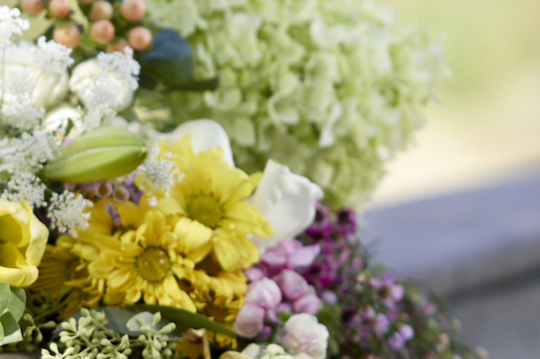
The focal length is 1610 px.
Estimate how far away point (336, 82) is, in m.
0.754
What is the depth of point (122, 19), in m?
0.715
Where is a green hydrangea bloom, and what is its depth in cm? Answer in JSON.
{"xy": [294, 62], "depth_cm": 74.4}
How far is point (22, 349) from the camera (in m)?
0.629
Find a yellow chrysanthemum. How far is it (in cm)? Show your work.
Location: (213, 207)
Edge pixels: (176, 142), (246, 266)
Size in the image = sqrt((246 - 176)**2 + (266 - 142)**2) = 142 px
Real size ~ 5.7 cm
Distance from the camera = focal length * real size / size in the image = 1610 * 5.7 / 142 = 64.6 cm
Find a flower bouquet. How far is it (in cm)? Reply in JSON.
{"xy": [74, 257], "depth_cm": 64.0}
